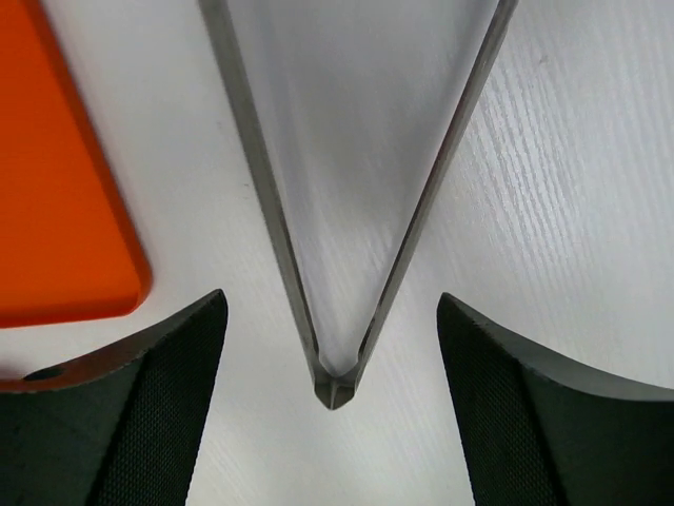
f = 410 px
Does the camera see pixel column 438, row 287 at a greater distance than pixel column 334, row 73? Answer yes or no. Yes
How far is pixel column 440, row 274 from me, looking through this camera? Roughly is fine. 8 inches
How much distance separates the camera from pixel column 470, row 406? Roughly is fine. 4 inches
